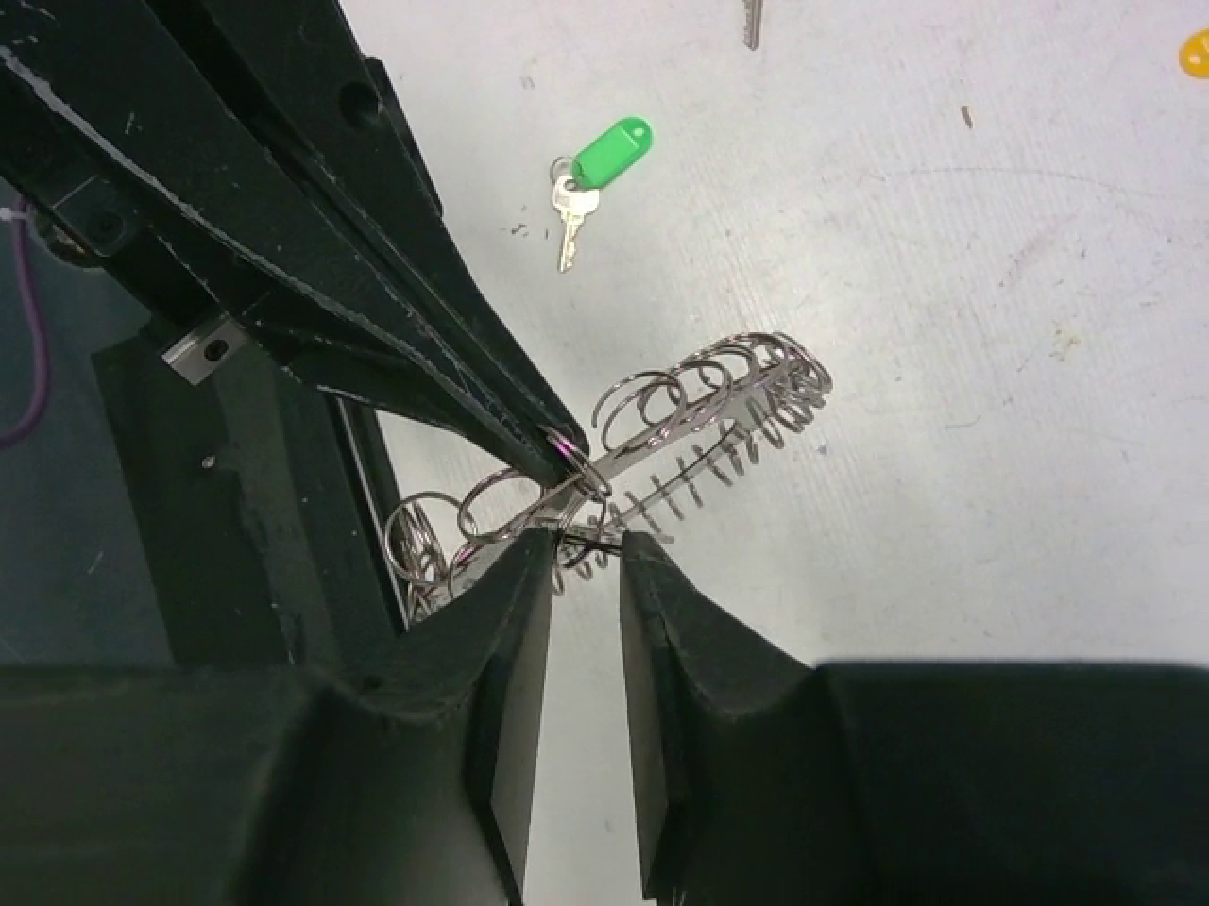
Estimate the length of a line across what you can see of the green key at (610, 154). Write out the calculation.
Physical span ≈ 4.8 cm
Edge pixels: (577, 182), (647, 124)
Apparent span = √((647 − 577)² + (182 − 124)²) = 91 px
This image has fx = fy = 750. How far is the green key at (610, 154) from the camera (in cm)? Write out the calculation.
Distance from the camera = focal length × physical span / apparent span = 750 × 4.8 / 91 = 39.6 cm
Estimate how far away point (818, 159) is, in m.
0.386
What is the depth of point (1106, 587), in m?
0.358
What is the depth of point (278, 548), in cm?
42.0
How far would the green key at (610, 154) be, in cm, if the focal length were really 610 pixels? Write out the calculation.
Distance from the camera = focal length × physical span / apparent span = 610 × 4.8 / 91 = 32.2 cm
